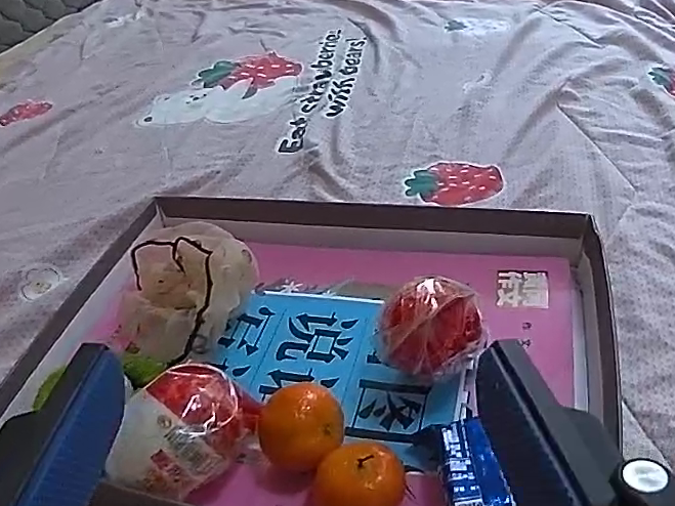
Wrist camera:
Query: Taking the tangerine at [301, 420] as the fixed target, in which direction, right or left, must the red snack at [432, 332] travel within the frame?
Result: left
Query: Considering only the image's vertical axis, to reach the tangerine, which way does the red snack need to move?
Result: down
Query: if the fingers only open to 3 centimetres, is the red snack too wide for them?
Result: yes
